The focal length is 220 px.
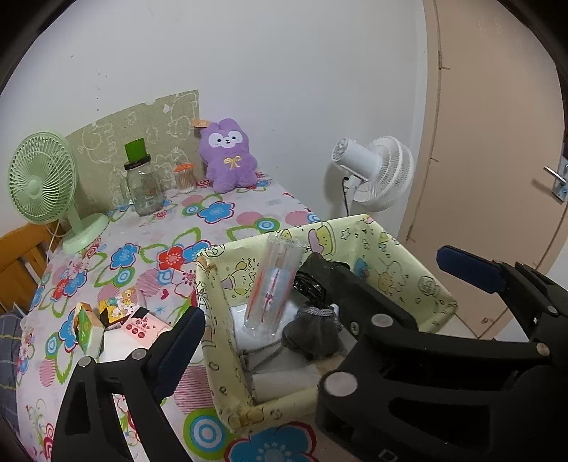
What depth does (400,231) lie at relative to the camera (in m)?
1.236

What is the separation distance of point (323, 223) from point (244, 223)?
0.218 meters

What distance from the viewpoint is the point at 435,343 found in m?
0.048

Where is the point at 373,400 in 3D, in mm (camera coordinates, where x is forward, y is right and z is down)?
(39, 21, 36)

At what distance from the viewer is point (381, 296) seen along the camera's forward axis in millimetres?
75

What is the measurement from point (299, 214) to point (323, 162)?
443mm

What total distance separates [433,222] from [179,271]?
1183mm

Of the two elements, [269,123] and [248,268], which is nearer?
[248,268]

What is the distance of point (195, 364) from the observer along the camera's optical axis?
0.199 meters

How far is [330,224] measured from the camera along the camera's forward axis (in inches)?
9.00

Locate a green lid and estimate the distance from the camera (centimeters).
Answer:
(135, 150), 37.0 centimeters

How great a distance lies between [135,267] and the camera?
31.3 centimetres

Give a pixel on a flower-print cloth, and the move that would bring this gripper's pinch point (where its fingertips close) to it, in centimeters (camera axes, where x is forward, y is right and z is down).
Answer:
(212,213), offset (31.1, -15.6, -11.0)

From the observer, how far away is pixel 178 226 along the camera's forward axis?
0.410m

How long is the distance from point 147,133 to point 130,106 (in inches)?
4.12

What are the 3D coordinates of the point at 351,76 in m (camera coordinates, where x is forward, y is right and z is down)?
(0.593, 0.239, -0.629)

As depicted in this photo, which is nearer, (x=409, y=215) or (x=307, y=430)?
(x=307, y=430)

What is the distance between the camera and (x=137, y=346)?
184 millimetres

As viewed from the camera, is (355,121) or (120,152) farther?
(355,121)
